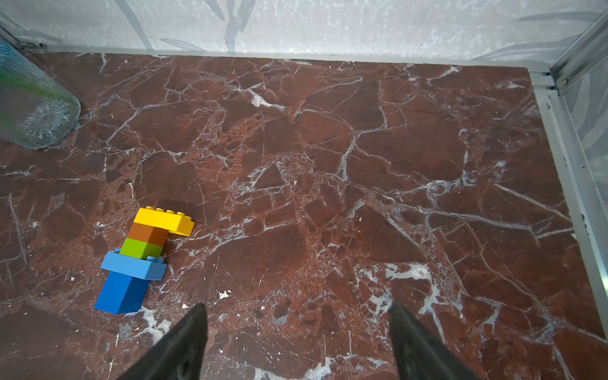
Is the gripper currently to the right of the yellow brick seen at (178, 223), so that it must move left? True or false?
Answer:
true
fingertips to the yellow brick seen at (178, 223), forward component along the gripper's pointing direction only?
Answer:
6.4 in
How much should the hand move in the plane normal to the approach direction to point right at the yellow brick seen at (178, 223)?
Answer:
6.1 in to the left and 2.7 in down
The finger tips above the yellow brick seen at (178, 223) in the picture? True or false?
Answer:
false
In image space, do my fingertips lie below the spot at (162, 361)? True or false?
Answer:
false
